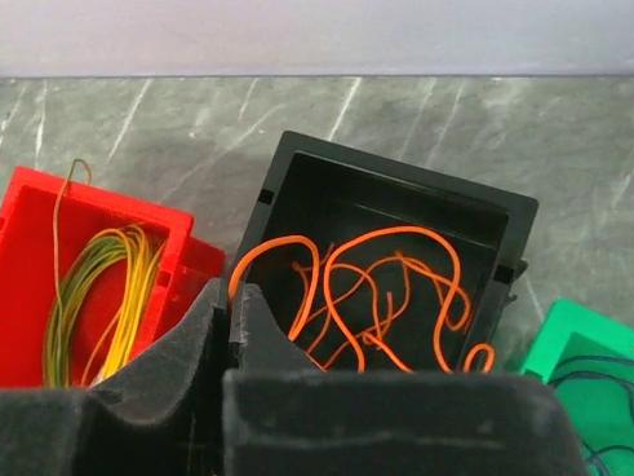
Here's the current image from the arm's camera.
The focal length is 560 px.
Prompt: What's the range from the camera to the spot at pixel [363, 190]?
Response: 300 millimeters.

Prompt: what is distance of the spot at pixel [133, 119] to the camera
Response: 386 millimeters.

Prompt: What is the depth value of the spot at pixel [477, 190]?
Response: 250 millimeters.

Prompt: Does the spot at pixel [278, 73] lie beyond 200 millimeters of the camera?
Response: Yes.

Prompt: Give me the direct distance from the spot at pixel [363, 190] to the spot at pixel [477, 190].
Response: 67 millimeters.

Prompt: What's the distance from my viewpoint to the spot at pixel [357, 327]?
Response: 324 millimeters.

